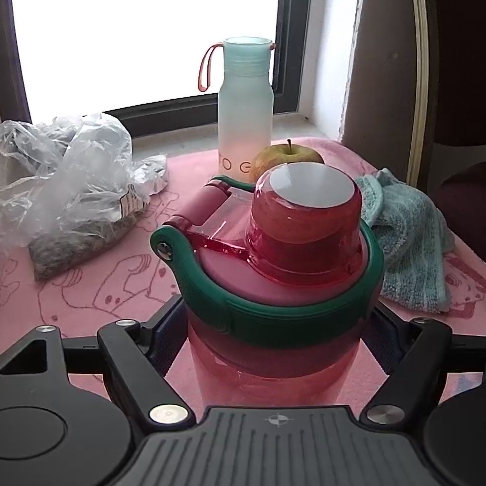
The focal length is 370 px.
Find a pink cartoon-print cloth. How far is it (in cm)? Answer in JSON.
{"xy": [124, 284], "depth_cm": 29.8}
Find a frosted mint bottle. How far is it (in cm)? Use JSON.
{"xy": [245, 92], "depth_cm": 39.1}
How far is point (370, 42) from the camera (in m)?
0.483
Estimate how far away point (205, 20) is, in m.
0.524
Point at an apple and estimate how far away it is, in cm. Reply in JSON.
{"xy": [279, 153], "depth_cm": 38.1}
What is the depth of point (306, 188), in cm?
9.7
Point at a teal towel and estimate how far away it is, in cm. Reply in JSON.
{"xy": [409, 228], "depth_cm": 30.9}
